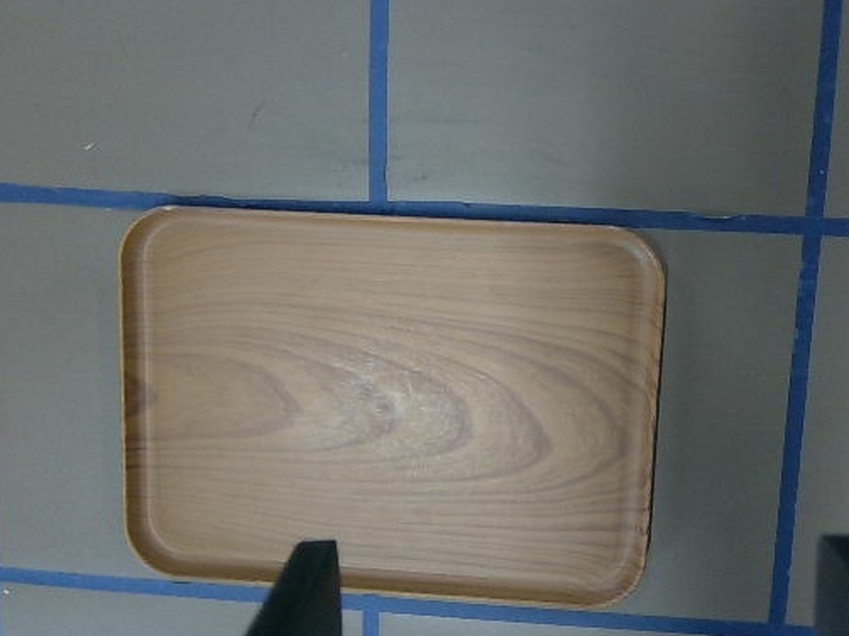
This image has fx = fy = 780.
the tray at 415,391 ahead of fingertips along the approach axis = 29.7 cm
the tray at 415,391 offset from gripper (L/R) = 7.2 cm to the left
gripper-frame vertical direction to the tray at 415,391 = down
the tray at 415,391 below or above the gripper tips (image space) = above
